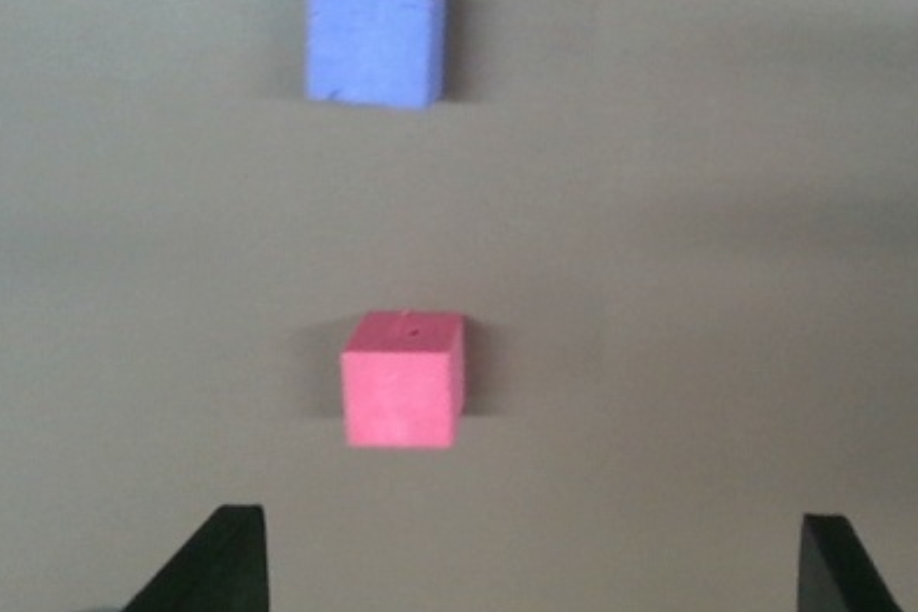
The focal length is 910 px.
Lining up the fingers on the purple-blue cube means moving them 10.0 cm left and 13.0 cm up.
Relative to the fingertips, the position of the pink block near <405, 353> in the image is higher.
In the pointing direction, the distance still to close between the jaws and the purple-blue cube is 30.6 cm.
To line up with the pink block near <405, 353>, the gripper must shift left.
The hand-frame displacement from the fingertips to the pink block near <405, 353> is 9.4 cm left, 4.1 cm down and 33.8 cm forward.
